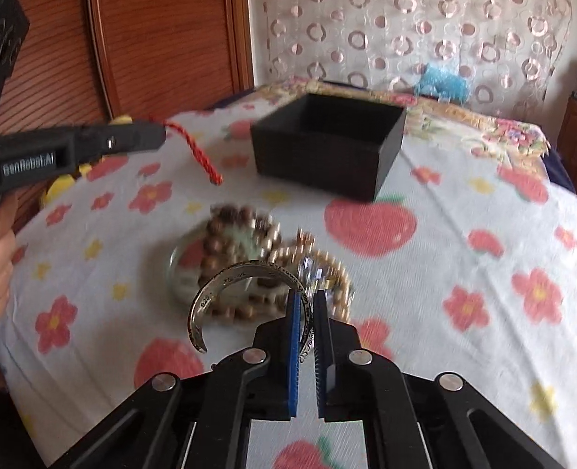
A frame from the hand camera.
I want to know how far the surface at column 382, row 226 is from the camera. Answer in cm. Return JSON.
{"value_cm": 23.3}
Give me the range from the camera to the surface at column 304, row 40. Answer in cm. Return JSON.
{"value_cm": 184.0}
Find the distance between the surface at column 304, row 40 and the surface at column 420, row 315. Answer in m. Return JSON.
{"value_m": 2.256}
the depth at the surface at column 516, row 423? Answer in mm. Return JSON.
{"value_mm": 102}
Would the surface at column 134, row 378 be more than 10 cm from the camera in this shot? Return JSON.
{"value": true}
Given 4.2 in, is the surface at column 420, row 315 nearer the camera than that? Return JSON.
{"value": false}
